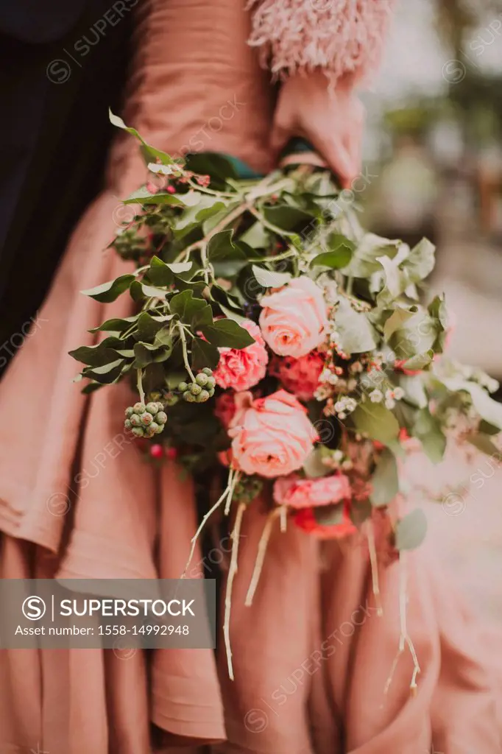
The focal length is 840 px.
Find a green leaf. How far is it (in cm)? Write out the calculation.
Position in the image: (145, 146)
Opposite edges: (108, 114), (168, 164)
Size in the image = √((168 - 108)² + (164 - 114)²) = 78 px
Physical size ≈ 5.3 cm
Depth = focal length · physical size / size in the image = 840 · 5.3 / 78 = 57.1 cm
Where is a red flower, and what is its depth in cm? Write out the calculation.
Position in the image: (324, 529)
Opposite edges: (293, 520), (355, 526)
Size in the image = √((355 - 293)² + (526 - 520)²) = 62 px
Physical size ≈ 4.5 cm
Depth = focal length · physical size / size in the image = 840 · 4.5 / 62 = 61.0 cm
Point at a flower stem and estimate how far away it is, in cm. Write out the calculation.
Position in the image: (230, 585)
Opposite edges: (230, 679), (241, 503)
Size in the image = √((241 - 230)² + (679 - 503)²) = 176 px
Physical size ≈ 12.4 cm
Depth = focal length · physical size / size in the image = 840 · 12.4 / 176 = 59.2 cm
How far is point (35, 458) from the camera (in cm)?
61.3
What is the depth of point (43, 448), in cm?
61.0
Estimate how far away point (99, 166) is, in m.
0.683
